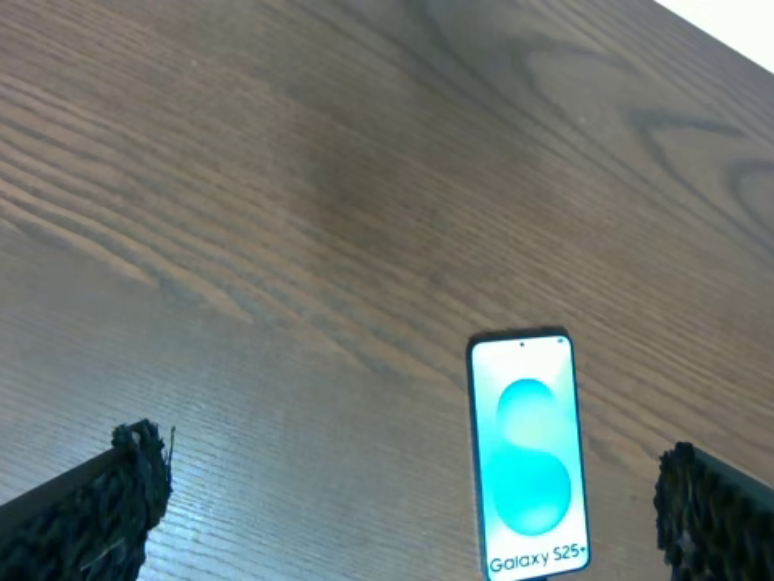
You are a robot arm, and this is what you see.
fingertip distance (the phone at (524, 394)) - 26.8 cm
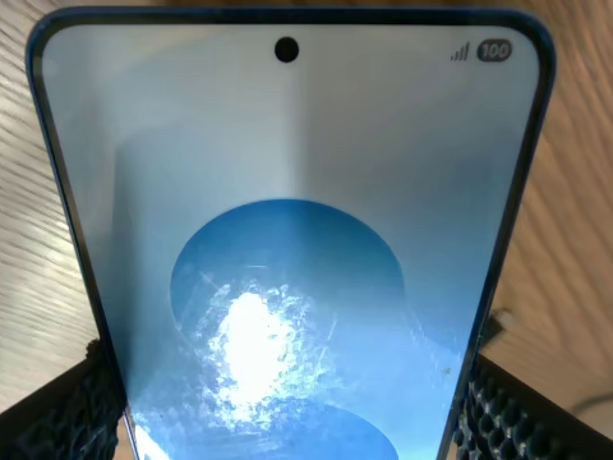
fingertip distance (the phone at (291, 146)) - 5.6 cm
